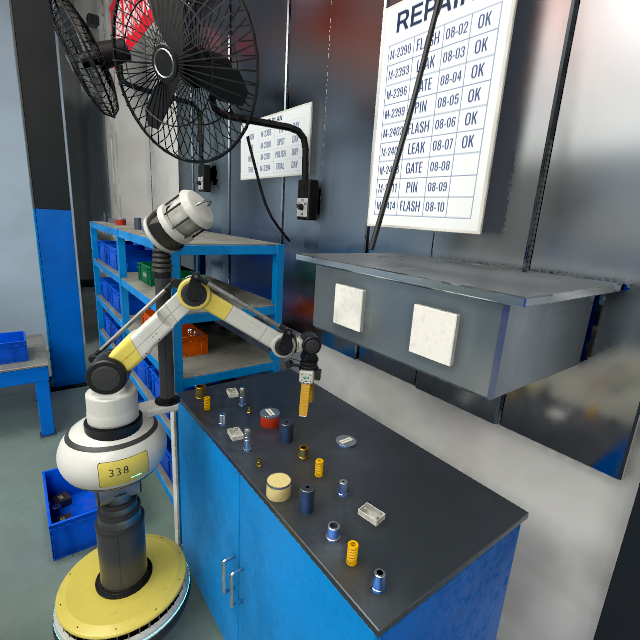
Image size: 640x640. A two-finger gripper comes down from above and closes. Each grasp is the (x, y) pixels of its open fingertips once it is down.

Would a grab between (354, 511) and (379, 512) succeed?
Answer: No

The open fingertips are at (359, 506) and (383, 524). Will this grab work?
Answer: Yes

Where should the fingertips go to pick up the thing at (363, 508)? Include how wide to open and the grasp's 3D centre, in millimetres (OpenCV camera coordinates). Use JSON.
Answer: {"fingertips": [[368, 526], [383, 510]], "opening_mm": 76, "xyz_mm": [147, 519, 1047]}

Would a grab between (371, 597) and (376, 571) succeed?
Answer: Yes

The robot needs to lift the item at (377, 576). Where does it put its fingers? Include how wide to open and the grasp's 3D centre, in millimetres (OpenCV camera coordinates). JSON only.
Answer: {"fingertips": [[366, 582], [390, 588]], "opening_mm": 50, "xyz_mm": [123, 563, 848]}

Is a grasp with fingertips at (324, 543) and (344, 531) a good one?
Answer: Yes

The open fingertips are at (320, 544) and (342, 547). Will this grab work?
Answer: No

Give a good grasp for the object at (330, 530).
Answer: [[322, 533], [343, 536]]

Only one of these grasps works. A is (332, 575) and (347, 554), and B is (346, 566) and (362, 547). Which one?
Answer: B

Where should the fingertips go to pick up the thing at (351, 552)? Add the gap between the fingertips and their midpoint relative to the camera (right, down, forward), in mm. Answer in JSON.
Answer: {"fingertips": [[342, 553], [362, 557]], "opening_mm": 45, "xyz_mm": [73, 534, 907]}

